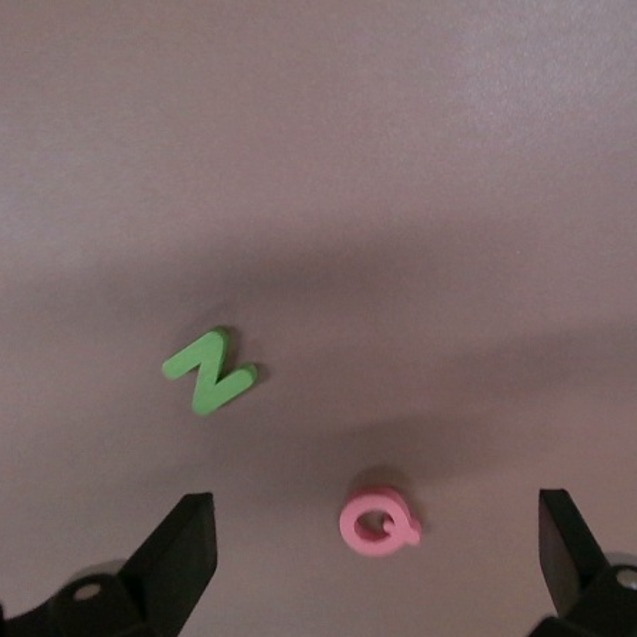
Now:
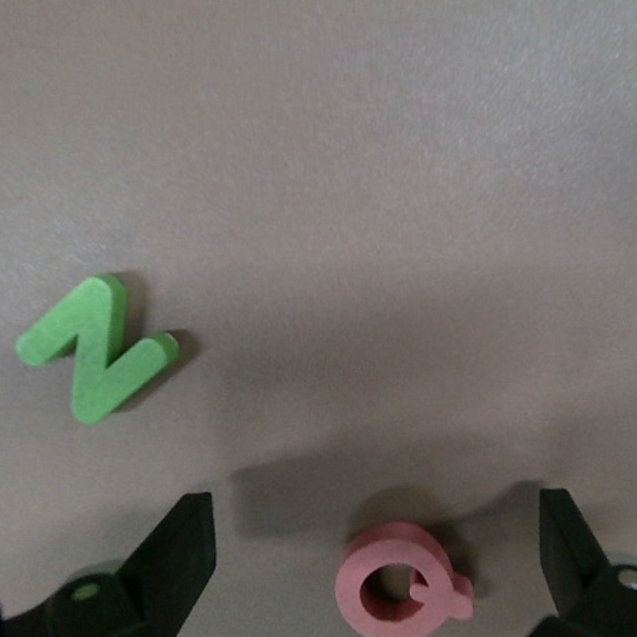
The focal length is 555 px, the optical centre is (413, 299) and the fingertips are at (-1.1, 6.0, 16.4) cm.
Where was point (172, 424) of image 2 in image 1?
[250, 417]
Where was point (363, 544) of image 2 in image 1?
[357, 496]
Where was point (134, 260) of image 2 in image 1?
[237, 319]
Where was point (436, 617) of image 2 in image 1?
[397, 542]
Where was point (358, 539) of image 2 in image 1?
[355, 492]
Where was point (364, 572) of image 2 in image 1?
[357, 513]
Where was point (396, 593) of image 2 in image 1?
[375, 526]
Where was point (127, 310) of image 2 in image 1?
[230, 350]
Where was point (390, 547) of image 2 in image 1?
[373, 498]
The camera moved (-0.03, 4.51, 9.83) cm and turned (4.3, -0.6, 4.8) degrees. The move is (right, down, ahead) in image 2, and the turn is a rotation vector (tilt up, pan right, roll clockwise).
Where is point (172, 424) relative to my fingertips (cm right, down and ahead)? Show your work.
In image 1: (250, 417)
Lens distortion: small
Corrected for the turn = (250, 417) rotated by (-4.3, 0.6, -4.8) degrees = (265, 474)
Parallax in x = 265 - 172 = 93 px
Pixels from centre = 265 - 413 = -148 px
Depth = (focal length * move right - pixels from centre * move ahead) / parallax = (555 * (-0.03) - (-148) * 9.83) / 93 = (-16.65 - (-1454.84)) / 93 = 1438.19 / 93 = 15.5 cm
Right of the camera = (x - centre x) * depth / focal length = (172 - 413) * 15.5 / 555 = -6.7 cm
Down from the camera = (y - centre y) * depth / focal length = (424 - 299) * 15.5 / 555 = 3.5 cm
Offset = (right, down, depth) - fingertips = (-6.7, 3.5, 15.5) - (-1.1, 6.0, 16.4) = (-5.6, -2.5, -0.9) cm
Between the fingers? no
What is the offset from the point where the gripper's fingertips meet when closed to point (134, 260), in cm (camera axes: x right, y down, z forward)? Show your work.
In image 1: (237, 319)
Lens distortion: small
Corrected for the turn = (237, 319) rotated by (-4.3, 0.6, -4.8) degrees = (246, 375)
Parallax in y = 375 - 260 = 115 px
Pixels from centre = 375 - 299 = 76 px
Depth = (focal length * move down - pixels from centre * move ahead) / parallax = (555 * 4.51 - 76 * 9.83) / 115 = (2503.05 - 747.08) / 115 = 1755.97 / 115 = 15.3 cm
Right of the camera = (x - centre x) * depth / focal length = (134 - 413) * 15.3 / 555 = -7.7 cm
Down from the camera = (y - centre y) * depth / focal length = (260 - 299) * 15.3 / 555 = -1.1 cm
Offset = (right, down, depth) - fingertips = (-7.7, -1.1, 15.3) - (-1.1, 6.0, 16.4) = (-6.6, -7.1, -1.1) cm
Between the fingers? no
